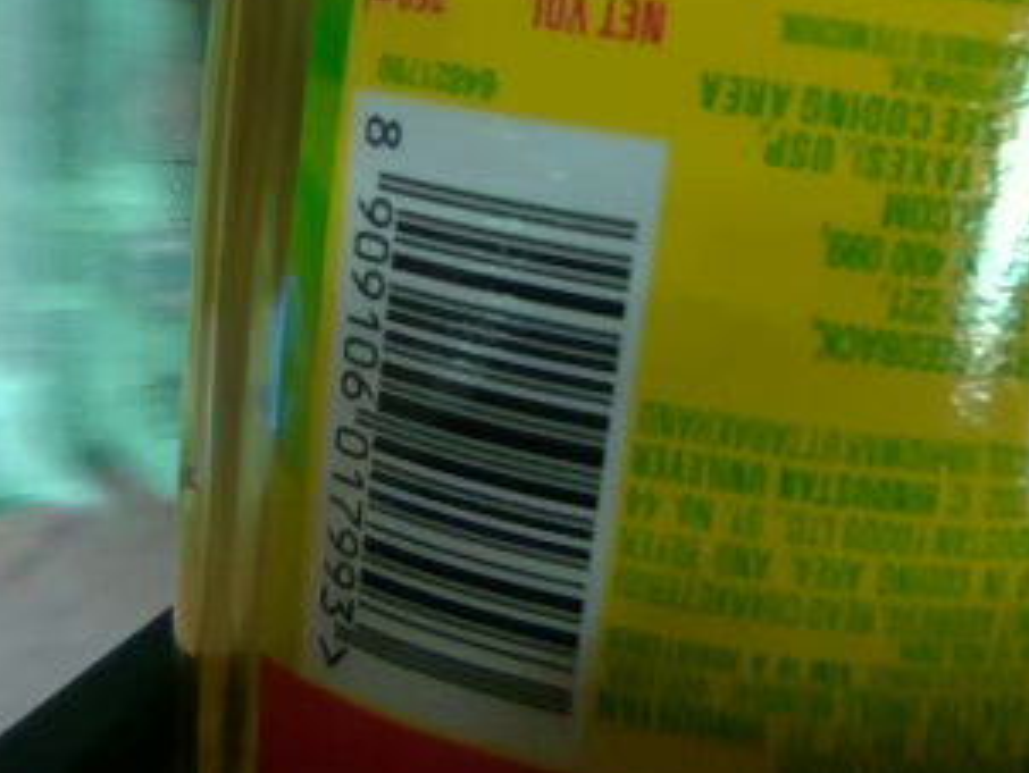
What is the length of the white barcode label near [502, 206] at its widest or tallest, whichever is longer? (in inches) Digits only.
1.3
